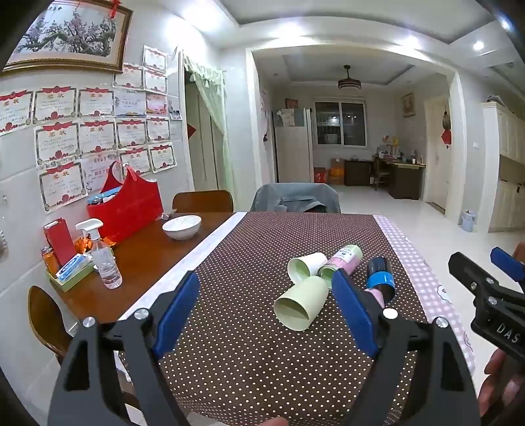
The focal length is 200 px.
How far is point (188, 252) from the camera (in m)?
0.65
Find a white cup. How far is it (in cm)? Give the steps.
Location: (305, 266)
Opposite edges: (288, 274), (325, 256)
Size in the image = √((325 - 288)² + (274 - 256)²) = 41 px
True size ≈ 10.3 cm
Depth = focal length · true size / size in the image = 200 · 10.3 / 41 = 50.2 cm
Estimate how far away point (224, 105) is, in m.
2.26
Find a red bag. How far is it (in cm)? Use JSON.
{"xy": [135, 206], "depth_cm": 85.9}
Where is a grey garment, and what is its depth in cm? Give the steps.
Location: (272, 197)
Opposite edges: (255, 196), (338, 198)
Size in the image = √((338 - 255)² + (198 - 196)²) = 83 px
True size ≈ 49.4 cm
Depth = focal length · true size / size in the image = 200 · 49.4 / 83 = 119.0 cm
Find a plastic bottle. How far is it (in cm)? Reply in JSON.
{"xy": [101, 252], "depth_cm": 43.4}
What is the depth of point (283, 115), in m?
3.61
